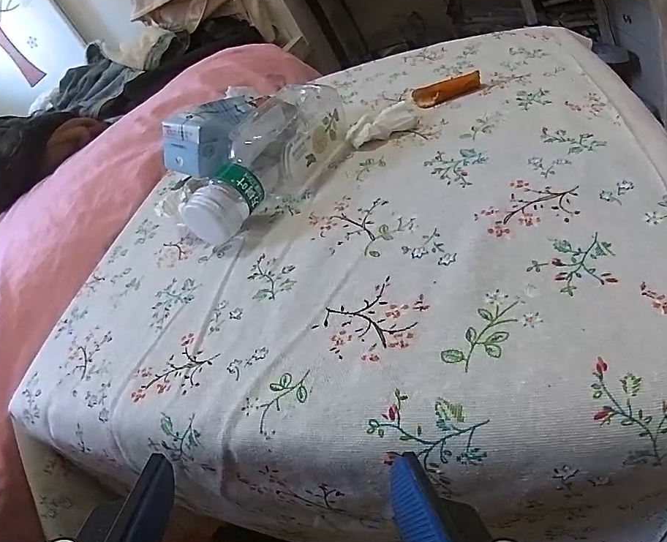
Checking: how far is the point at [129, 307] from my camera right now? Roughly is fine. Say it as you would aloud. Thirty-two centimetres
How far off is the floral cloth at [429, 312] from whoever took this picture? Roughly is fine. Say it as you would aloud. Twenty centimetres
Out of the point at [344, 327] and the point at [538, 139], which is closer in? The point at [344, 327]
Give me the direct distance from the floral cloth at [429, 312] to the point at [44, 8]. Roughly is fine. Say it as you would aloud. One hundred sixty-five centimetres
